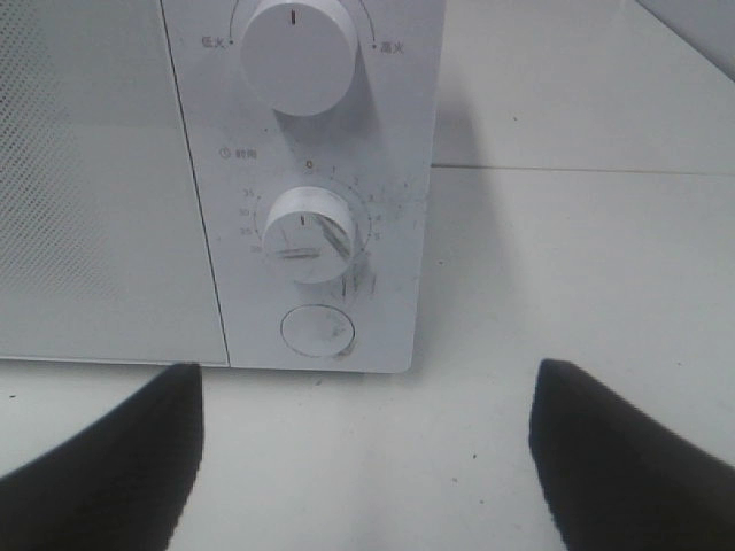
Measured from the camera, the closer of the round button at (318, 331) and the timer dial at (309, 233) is the timer dial.
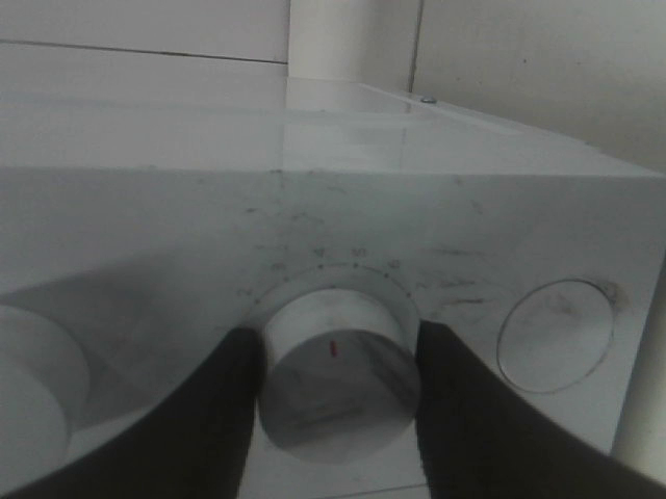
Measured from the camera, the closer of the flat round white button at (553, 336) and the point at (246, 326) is the point at (246, 326).
